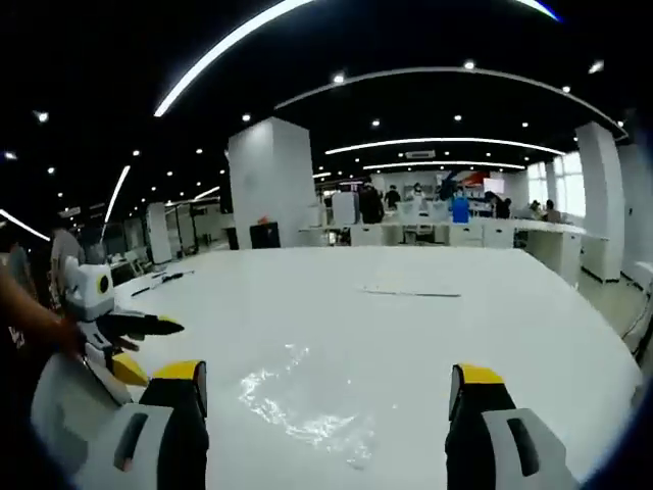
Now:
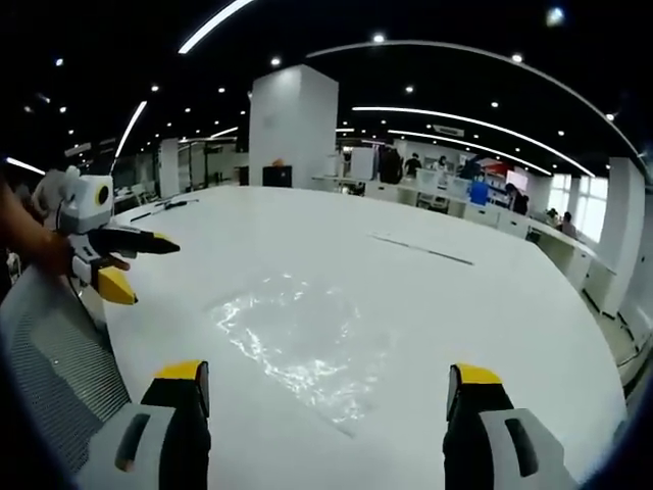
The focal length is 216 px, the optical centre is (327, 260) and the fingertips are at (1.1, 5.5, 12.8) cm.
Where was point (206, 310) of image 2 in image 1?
[225, 387]
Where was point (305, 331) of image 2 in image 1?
[314, 394]
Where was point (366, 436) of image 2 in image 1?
[374, 468]
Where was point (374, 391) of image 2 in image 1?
[378, 434]
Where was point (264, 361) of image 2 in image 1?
[284, 424]
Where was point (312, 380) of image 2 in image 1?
[326, 432]
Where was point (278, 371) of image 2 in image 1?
[296, 429]
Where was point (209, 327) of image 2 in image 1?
[231, 403]
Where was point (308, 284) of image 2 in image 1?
[310, 350]
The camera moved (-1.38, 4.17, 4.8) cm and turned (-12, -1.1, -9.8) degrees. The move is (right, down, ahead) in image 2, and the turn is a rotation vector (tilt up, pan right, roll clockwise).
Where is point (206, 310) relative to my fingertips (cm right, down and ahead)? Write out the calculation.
Same point in image 1: (225, 387)
Lens distortion: too large to triangulate
Depth ≈ 26.7 cm
Right of the camera ≈ -17.2 cm
Down from the camera ≈ 7.2 cm
Offset = (right, down, depth) − fingertips = (-17.2, 7.2, 26.7) − (1.1, 5.5, 12.8) = (-18.3, 1.7, 13.9) cm
Between the fingers? no
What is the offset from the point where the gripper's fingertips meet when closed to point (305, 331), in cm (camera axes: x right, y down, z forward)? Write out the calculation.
Same point in image 1: (314, 394)
Lens distortion: too large to triangulate
Depth ≈ 25.2 cm
Right of the camera ≈ -2.6 cm
Down from the camera ≈ 8.6 cm
Offset = (right, down, depth) − fingertips = (-2.6, 8.6, 25.2) − (1.1, 5.5, 12.8) = (-3.7, 3.1, 12.4) cm
Between the fingers? no
